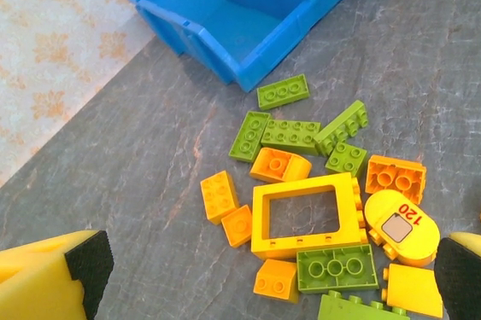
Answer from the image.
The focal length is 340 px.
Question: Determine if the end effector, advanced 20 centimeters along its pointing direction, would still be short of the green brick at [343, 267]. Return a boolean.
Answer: false

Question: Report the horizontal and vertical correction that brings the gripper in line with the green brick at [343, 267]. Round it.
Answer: right by 6 centimeters, down by 15 centimeters

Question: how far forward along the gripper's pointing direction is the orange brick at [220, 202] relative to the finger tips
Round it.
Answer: 21 centimeters

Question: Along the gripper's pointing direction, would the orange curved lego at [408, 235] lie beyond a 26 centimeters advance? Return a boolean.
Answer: false

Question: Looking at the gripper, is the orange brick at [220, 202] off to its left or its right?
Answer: left

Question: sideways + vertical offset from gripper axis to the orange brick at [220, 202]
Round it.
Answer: left by 5 centimeters, down by 16 centimeters

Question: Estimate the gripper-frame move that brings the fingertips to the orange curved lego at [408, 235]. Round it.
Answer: right by 11 centimeters, down by 12 centimeters, forward by 13 centimeters

